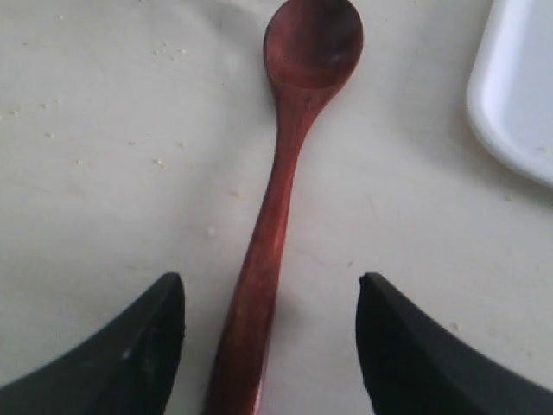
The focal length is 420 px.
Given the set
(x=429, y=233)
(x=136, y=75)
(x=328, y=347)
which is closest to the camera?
(x=328, y=347)

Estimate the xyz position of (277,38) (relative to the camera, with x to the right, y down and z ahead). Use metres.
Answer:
(0.001, -0.068, 0.192)

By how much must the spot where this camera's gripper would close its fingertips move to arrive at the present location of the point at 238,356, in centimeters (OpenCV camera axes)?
(-1.0, 1.9, 1.0)

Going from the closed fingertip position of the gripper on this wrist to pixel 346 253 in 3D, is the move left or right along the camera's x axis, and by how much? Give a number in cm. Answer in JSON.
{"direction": "right", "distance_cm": 2.6}

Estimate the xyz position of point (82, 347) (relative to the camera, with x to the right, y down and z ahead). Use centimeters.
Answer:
(-3.5, 2.9, 7.9)

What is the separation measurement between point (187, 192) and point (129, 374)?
8.9 cm

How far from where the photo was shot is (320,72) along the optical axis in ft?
0.610

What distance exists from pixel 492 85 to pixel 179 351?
0.164 meters

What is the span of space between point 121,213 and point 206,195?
0.099 feet

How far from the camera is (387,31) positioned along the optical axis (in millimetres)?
205

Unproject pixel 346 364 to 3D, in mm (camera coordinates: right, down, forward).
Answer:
(22, 53, 131)

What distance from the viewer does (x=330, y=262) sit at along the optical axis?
14.7 cm

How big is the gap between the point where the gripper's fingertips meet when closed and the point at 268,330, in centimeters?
1.9

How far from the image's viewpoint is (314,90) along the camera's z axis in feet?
0.596

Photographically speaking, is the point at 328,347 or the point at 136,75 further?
the point at 136,75

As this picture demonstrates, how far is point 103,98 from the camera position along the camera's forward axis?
0.582ft

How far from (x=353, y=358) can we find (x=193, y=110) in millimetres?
112

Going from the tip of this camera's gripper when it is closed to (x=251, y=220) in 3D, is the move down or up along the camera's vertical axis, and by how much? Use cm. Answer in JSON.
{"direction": "up", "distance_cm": 2.1}

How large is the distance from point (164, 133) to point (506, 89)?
14.8cm

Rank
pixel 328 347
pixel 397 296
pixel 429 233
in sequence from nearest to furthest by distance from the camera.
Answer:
pixel 397 296 → pixel 328 347 → pixel 429 233

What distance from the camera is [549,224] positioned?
157 millimetres

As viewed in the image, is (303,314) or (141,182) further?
(141,182)

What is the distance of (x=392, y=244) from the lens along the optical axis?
5.94 inches

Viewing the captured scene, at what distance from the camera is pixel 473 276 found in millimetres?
146

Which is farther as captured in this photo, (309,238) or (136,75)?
(136,75)

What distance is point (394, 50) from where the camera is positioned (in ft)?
0.652
